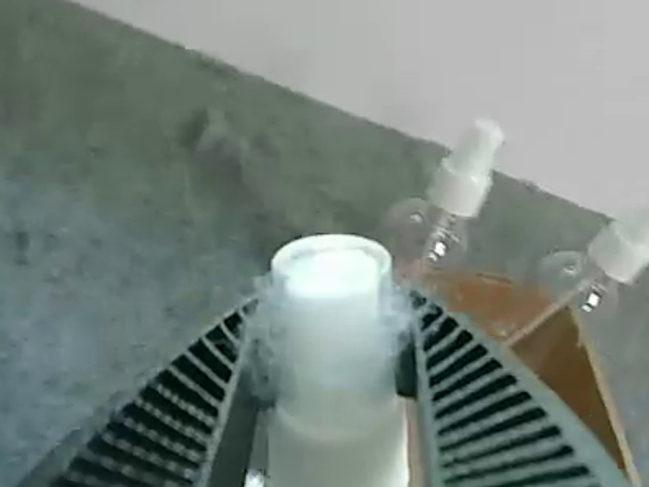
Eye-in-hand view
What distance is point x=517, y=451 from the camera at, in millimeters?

91

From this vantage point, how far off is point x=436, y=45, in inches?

18.8

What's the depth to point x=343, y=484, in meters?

0.127

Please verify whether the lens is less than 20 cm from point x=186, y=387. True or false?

True.

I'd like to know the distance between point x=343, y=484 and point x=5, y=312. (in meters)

0.250

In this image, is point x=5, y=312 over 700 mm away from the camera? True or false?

False.

